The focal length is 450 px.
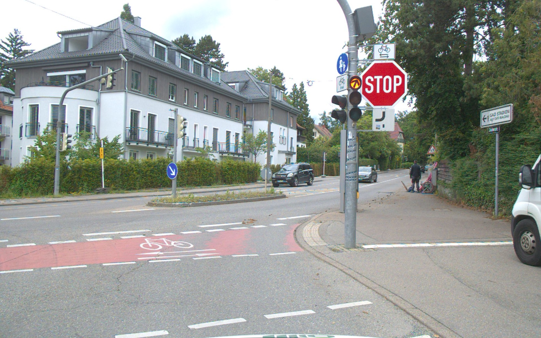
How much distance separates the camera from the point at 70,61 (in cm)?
3688

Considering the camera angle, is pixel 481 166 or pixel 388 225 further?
pixel 481 166

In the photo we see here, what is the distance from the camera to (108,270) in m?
6.67

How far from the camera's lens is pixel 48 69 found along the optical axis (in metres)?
37.9

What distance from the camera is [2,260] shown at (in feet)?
23.5

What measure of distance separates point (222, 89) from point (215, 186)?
16.8m

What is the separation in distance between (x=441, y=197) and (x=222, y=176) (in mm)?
18900

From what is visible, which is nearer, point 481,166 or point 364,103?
point 364,103

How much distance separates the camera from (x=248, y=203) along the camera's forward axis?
18.8m

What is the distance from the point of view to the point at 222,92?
48758 millimetres

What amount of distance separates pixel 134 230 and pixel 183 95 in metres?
33.1

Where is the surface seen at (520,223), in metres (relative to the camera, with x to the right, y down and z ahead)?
(4.21, 0.94, 7.82)

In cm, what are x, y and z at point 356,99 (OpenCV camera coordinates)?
(156, -120, 864)

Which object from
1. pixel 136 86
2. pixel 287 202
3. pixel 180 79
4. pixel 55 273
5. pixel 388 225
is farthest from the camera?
pixel 180 79

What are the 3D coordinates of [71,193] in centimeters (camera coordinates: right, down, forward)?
(-1158, 150, 2585)

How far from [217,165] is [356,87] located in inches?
1275

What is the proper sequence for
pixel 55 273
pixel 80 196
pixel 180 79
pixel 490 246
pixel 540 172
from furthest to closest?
pixel 180 79, pixel 80 196, pixel 490 246, pixel 540 172, pixel 55 273

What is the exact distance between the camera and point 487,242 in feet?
31.4

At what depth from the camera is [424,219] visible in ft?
43.1

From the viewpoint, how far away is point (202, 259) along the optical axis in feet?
25.0

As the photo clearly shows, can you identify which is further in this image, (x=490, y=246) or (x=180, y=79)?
(x=180, y=79)

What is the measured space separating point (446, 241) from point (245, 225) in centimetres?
507

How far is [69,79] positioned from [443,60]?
3058 cm
